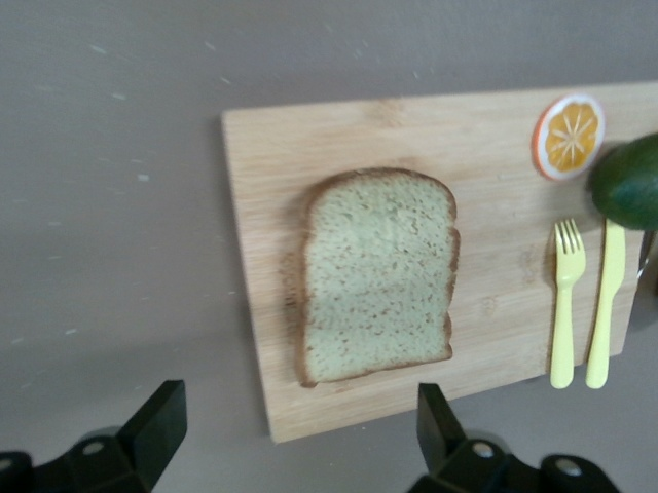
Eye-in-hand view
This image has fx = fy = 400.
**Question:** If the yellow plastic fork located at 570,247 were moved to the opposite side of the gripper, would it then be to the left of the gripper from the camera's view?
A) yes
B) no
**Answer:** A

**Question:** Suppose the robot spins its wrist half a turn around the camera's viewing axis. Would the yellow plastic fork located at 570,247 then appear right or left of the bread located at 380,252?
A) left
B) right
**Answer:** A

